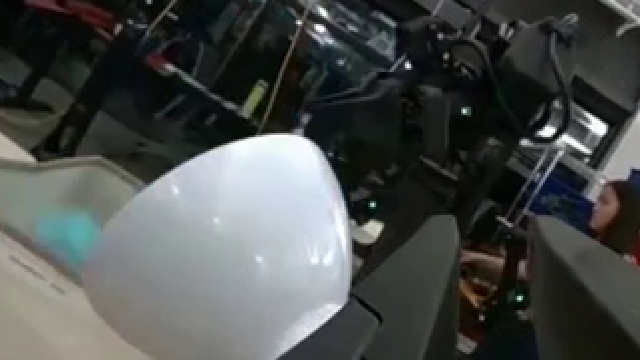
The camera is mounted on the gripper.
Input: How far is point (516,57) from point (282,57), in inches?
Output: Approx. 185.9 in.
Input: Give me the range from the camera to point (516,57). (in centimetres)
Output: Approx. 53.9 cm.
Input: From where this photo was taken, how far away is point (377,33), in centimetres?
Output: Approx. 516.2 cm.
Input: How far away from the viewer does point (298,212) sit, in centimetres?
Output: Approx. 29.9 cm.
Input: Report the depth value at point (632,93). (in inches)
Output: Approx. 204.0 in.
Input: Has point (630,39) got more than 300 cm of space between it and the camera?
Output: Yep.
